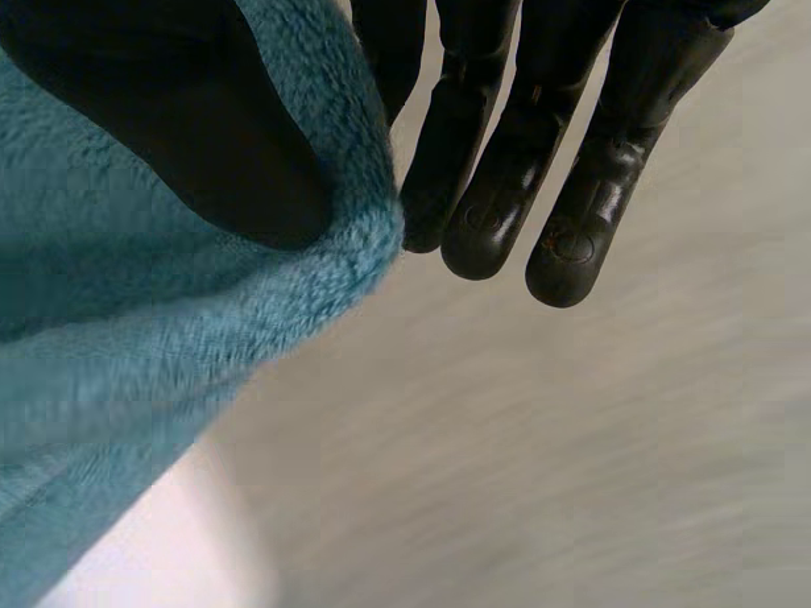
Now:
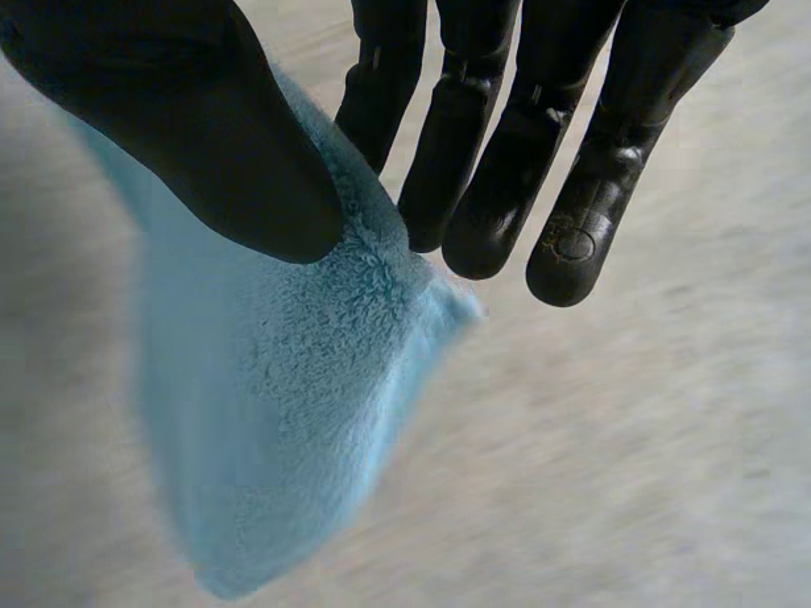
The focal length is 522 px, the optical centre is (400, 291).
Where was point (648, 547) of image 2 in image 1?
[764, 452]
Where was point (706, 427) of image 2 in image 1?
out of view
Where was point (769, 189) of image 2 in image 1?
out of view
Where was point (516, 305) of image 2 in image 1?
[679, 185]
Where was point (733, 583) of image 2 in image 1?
out of view
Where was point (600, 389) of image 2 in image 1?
[754, 289]
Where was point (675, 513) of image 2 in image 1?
[805, 426]
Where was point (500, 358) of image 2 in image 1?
[649, 241]
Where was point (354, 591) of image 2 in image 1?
[465, 437]
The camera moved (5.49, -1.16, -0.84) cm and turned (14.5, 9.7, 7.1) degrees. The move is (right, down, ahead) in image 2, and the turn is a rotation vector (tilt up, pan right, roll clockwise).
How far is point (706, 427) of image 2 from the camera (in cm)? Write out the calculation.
In image 1: out of view, so can't triangulate
Depth: about 62.3 cm
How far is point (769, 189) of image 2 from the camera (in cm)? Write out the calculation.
In image 1: out of view, so can't triangulate
Depth: about 68.3 cm
